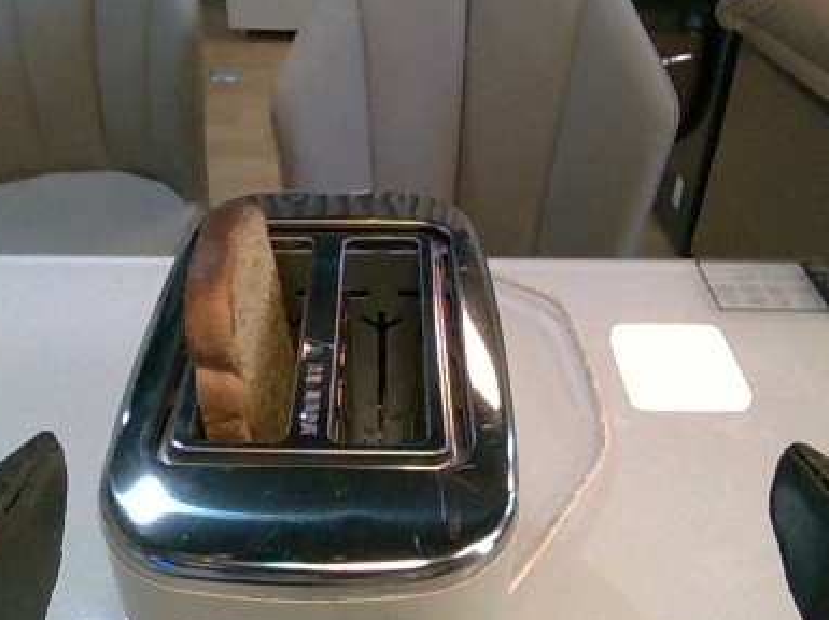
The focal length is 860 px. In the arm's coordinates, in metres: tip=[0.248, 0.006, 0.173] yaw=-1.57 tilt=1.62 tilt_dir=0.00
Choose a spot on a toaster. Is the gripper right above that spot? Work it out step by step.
Toaster: at (315, 612)
Going straight down, the gripper lands: below the image
Gap right in the image ≈ -0.022 m
Gap up in the image ≈ 0.116 m
Image right, in the arm's axes = (cos(yaw), sin(yaw)) = (cos(-1.57), sin(-1.57)) = (0.001, -1.000)
Image up, in the arm's axes = (-sin(yaw), cos(yaw)) = (1.000, 0.001)
Move = gap right × image right + gap up × image up = -0.022 × (0.001, -1.000) + 0.116 × (1.000, 0.001) = (0.116, 0.022) m
New position = tip + move = (0.248, 0.006) + (0.116, 0.022) = (0.364, 0.028) m
Distance to move = √(0.116² + 0.022²) = 0.118 m
Lined up (within 0.02 m)? 0.118 ≥ 0.02, so no
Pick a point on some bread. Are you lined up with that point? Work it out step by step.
Bread: at (237, 323)
Going straight down, the gripper lands: below the image
Gap right in the image ≈ -0.053 m
Gap up in the image ≈ 0.209 m
Image right, in the arm's axes = (cos(yaw), sin(yaw)) = (cos(-1.57), sin(-1.57)) = (0.001, -1.000)
Image up, in the arm's axes = (-sin(yaw), cos(yaw)) = (1.000, 0.001)
Move = gap right × image right + gap up × image up = -0.053 × (0.001, -1.000) + 0.209 × (1.000, 0.001) = (0.209, 0.053) m
New position = tip + move = (0.248, 0.006) + (0.209, 0.053) = (0.457, 0.059) m
Distance to move = √(0.209² + 0.053²) = 0.216 m
Lined up (within 0.02 m)? 0.216 ≥ 0.02, so no
